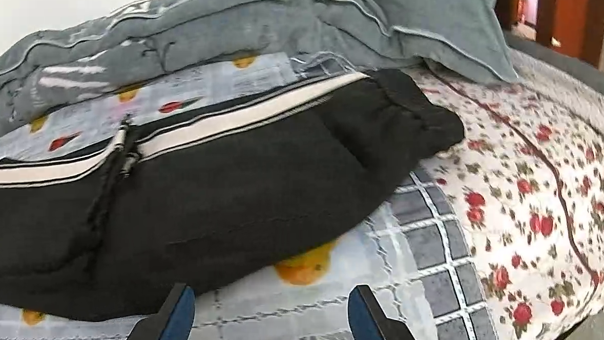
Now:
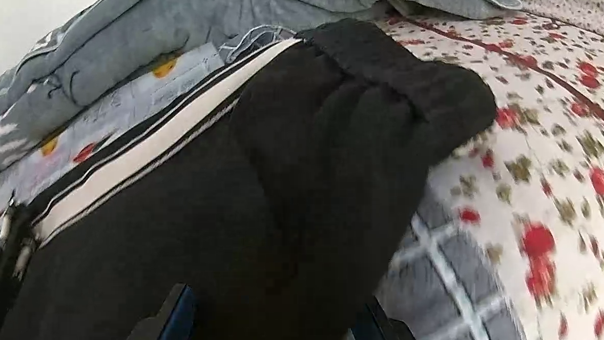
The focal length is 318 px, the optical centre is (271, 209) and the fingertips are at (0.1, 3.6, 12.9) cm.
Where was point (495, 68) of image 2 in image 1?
[480, 119]
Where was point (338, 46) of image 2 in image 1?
[390, 86]
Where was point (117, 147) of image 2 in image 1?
[223, 107]
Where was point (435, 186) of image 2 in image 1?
[425, 165]
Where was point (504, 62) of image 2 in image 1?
[487, 116]
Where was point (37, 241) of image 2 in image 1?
[140, 156]
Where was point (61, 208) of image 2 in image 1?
[165, 137]
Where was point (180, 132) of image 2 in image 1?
[280, 108]
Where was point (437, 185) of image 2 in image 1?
[426, 165]
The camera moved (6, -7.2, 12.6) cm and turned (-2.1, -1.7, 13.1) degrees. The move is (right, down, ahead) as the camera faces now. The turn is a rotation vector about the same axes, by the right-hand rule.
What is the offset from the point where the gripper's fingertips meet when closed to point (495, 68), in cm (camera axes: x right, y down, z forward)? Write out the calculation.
In image 1: (480, 119)
Lens distortion: too large to triangulate
Estimated depth: about 18.9 cm
Right of the camera: about 18.1 cm
Down from the camera: about -11.4 cm
From the fingertips = (right, down, depth) - fingertips = (18.1, -11.4, 18.9) - (0.1, 3.6, 12.9) = (18.0, -15.0, 6.0) cm
Is that point where the fingertips would close? no
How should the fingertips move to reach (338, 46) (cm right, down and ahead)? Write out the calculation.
In image 1: (390, 86)
Lens distortion: too large to triangulate
Estimated depth: about 16.1 cm
Right of the camera: about 3.8 cm
Down from the camera: about -9.3 cm
From the fingertips = (right, down, depth) - fingertips = (3.8, -9.3, 16.1) - (0.1, 3.6, 12.9) = (3.7, -12.9, 3.2) cm
Is that point where the fingertips would close? no
